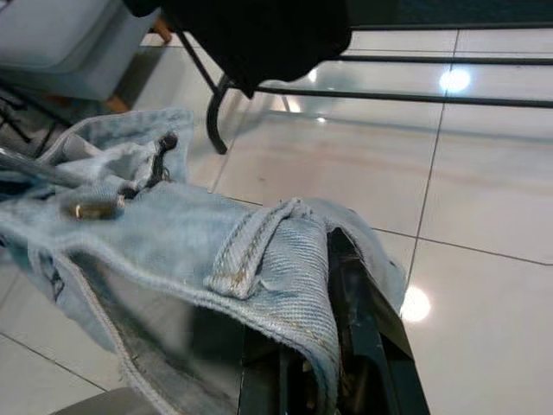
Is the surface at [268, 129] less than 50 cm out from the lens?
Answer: No
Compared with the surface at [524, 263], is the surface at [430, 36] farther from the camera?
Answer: Yes
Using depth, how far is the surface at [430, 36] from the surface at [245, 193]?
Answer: approx 65.7 cm
